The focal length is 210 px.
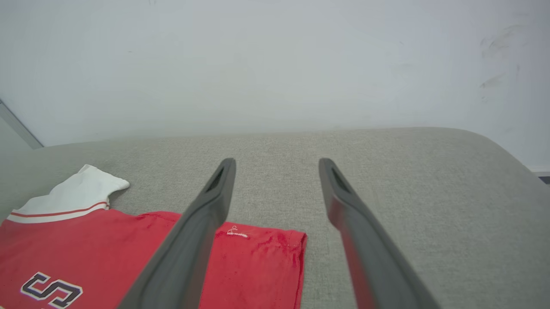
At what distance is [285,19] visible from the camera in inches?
17.17

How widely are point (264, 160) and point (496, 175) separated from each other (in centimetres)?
33.7

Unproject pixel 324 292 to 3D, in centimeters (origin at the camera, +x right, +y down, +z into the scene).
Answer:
(4.6, 12.8, 19.0)

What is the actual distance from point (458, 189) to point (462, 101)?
37.2cm

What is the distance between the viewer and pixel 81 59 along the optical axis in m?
0.531

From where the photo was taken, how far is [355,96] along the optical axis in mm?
524

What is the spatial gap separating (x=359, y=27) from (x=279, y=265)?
18.46 inches

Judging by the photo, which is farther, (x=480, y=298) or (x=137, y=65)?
(x=137, y=65)

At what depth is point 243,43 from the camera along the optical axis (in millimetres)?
473

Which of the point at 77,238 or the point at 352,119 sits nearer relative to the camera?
the point at 77,238

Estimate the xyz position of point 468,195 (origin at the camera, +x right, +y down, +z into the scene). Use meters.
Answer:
(0.247, 0.056, 0.258)

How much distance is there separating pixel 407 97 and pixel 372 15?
8.54 inches

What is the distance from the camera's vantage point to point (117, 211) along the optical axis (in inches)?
11.23

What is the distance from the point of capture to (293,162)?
33.9 centimetres

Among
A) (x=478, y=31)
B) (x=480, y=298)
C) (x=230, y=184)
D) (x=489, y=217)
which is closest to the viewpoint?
(x=230, y=184)

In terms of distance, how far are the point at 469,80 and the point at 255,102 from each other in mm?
516

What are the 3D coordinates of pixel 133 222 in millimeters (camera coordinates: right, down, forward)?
(-181, 91, 266)

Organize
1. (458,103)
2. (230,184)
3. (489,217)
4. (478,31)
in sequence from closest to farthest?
(230,184) < (489,217) < (478,31) < (458,103)

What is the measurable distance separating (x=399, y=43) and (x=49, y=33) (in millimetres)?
840

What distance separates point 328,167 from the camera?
0.098 meters

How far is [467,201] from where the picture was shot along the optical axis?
0.252m

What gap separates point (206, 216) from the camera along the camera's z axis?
0.074 metres
